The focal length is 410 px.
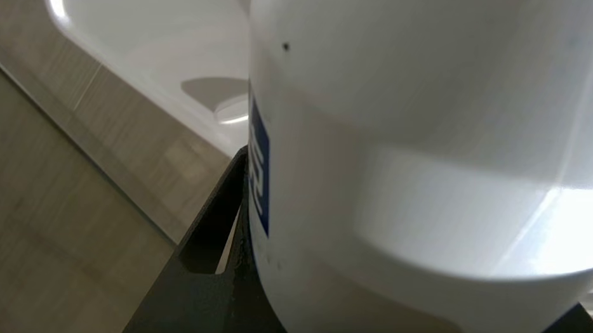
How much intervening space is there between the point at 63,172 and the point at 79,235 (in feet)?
0.361

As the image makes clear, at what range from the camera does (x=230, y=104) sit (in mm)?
254

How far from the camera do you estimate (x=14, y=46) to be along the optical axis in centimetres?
64.7

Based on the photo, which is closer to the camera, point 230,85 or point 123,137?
point 230,85

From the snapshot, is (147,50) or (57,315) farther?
(57,315)

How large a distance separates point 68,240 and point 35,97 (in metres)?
0.241

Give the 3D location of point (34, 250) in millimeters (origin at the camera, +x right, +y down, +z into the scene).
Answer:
(-467, 150, 739)

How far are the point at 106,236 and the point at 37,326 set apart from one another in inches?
11.00

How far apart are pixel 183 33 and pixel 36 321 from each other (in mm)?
781

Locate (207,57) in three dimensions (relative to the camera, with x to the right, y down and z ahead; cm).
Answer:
(-5.2, -6.5, 24.7)

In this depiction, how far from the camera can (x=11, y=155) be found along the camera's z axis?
0.699 m

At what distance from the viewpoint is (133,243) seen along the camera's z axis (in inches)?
26.54

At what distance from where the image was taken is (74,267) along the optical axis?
0.722 m

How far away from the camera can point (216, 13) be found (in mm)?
237

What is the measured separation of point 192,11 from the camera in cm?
24.0

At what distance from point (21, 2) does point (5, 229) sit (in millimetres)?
394

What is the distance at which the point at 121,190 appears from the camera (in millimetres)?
656

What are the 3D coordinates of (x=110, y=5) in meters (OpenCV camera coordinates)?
(-0.111, -0.096, 0.250)

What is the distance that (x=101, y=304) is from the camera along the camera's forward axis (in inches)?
28.61

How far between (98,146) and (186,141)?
15.3 cm

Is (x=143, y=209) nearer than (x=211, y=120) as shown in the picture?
No
